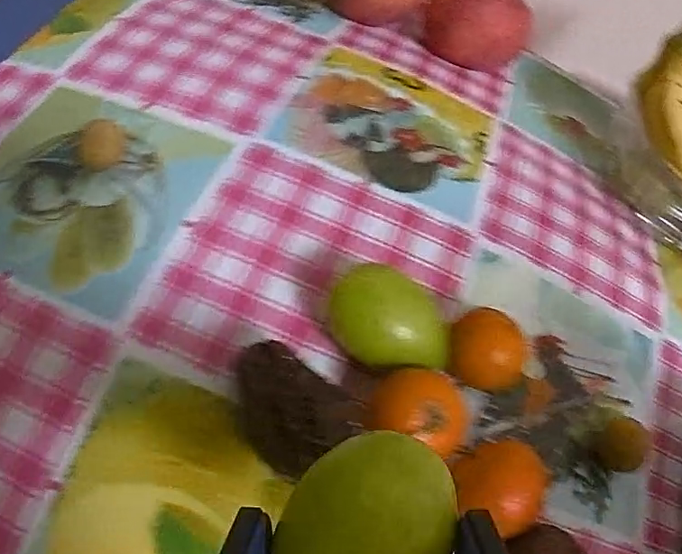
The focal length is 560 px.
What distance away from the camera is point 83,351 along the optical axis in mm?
192

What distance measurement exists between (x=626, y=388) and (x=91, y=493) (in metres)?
0.25

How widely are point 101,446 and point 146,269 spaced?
7.6cm

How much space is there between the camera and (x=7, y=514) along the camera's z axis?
5.98 inches

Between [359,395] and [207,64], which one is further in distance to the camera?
[207,64]

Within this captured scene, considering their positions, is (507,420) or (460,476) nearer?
(460,476)

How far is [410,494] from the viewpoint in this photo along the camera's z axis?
3.92 inches

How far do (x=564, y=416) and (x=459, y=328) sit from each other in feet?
0.24

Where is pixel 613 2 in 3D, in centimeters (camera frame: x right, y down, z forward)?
(21.8, -23.8, 38.1)

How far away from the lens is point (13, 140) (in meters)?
0.24

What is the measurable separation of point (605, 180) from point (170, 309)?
302mm

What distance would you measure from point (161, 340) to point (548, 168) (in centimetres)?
25.6

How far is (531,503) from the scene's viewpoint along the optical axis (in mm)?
175

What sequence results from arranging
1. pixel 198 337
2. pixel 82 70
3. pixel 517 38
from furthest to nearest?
pixel 517 38, pixel 82 70, pixel 198 337

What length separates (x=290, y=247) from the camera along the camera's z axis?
245 mm

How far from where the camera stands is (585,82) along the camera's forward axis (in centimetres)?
43.4

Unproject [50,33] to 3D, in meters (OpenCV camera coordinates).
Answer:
(-0.178, -0.160, 0.290)

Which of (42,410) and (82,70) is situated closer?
(42,410)

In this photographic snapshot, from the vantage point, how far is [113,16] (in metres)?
0.31

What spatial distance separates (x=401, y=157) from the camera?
29.3 cm

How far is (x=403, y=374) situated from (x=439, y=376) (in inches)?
0.52

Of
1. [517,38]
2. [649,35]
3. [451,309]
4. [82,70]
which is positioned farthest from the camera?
[649,35]

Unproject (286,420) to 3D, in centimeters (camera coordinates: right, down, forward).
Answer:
(-1.8, 4.6, 17.3)
